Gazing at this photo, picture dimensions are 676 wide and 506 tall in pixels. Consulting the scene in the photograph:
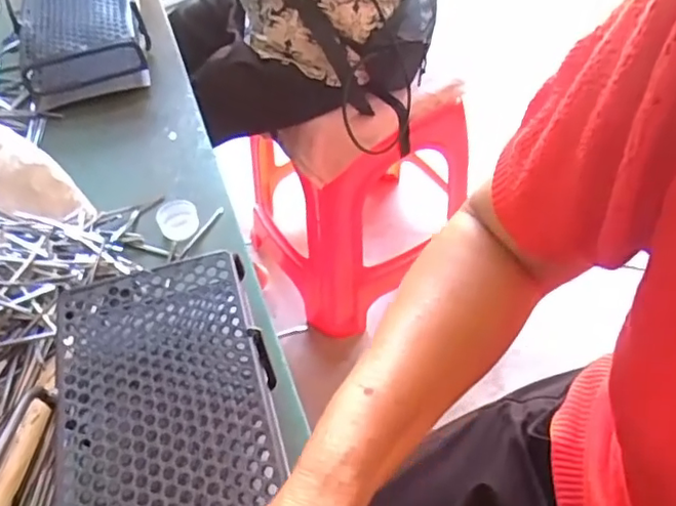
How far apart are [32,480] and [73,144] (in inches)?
17.43

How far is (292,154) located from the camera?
99.8cm

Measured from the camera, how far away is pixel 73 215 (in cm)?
62.9

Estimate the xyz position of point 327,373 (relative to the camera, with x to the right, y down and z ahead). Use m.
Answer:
(-0.021, 0.246, 1.255)

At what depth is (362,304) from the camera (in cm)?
123.5

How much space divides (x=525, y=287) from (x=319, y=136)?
2.076ft

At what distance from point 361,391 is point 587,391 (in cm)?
25.8

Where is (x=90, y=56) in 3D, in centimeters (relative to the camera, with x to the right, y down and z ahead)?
(-31.8, -25.2, 77.9)

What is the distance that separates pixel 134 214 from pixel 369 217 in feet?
3.069

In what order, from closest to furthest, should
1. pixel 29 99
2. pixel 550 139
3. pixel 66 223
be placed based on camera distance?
pixel 550 139 < pixel 66 223 < pixel 29 99

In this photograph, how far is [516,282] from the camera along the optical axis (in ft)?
1.247

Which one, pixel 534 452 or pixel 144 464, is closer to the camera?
pixel 144 464

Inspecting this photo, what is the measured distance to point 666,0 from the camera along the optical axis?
23.5cm

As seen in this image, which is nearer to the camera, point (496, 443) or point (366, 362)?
point (366, 362)

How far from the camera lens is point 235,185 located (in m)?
1.407

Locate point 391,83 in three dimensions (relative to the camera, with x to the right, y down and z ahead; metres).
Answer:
(0.083, -0.265, 0.964)

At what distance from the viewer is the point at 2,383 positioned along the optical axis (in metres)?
0.501

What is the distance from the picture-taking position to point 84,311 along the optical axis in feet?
1.538

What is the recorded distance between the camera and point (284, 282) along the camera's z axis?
1318 millimetres

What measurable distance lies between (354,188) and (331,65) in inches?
8.52

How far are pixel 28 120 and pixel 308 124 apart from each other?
15.70 inches

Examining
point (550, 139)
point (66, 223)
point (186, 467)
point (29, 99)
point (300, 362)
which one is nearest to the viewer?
point (550, 139)

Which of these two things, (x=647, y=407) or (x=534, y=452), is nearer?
(x=647, y=407)
